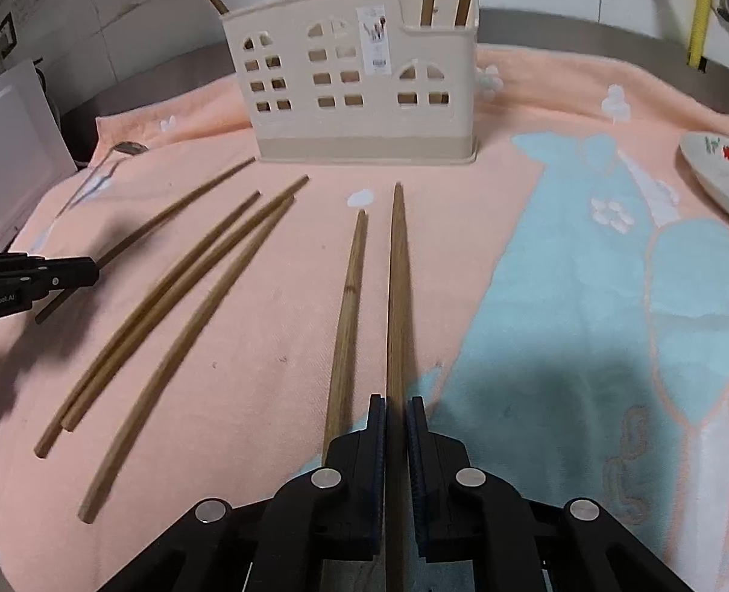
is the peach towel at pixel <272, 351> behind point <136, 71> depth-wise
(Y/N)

N

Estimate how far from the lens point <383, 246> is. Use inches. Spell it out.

eight inches

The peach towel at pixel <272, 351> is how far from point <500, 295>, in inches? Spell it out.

four inches

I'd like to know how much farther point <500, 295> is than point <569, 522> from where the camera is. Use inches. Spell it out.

five inches

